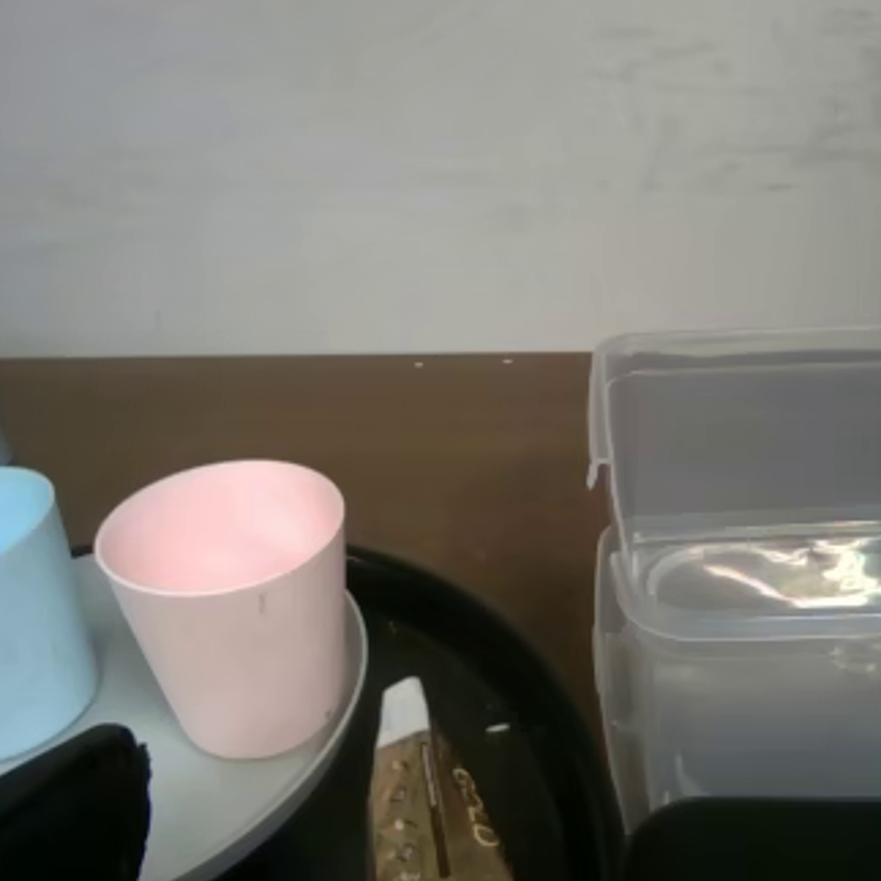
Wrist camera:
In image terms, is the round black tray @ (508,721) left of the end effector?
yes
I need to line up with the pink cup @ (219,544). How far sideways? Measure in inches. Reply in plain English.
The horizontal offset in the image from the tool tip to the pink cup @ (219,544) is 4.9 inches to the left.
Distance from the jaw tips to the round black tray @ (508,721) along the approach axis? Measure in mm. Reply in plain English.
The round black tray @ (508,721) lies ahead of the gripper tips, along the gripper axis, by 180 millimetres.
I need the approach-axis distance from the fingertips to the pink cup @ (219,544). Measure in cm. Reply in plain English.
For the fingertips to be even with the pink cup @ (219,544), the arm must advance 20.2 centimetres.
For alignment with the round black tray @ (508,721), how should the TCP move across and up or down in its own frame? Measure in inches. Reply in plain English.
To center the round black tray @ (508,721) on the tool axis, the gripper moves 0.9 inches to the left and 6.0 inches down.
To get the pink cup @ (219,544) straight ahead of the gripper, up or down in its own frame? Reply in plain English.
In the gripper frame, the vertical direction toward the pink cup @ (219,544) is down.
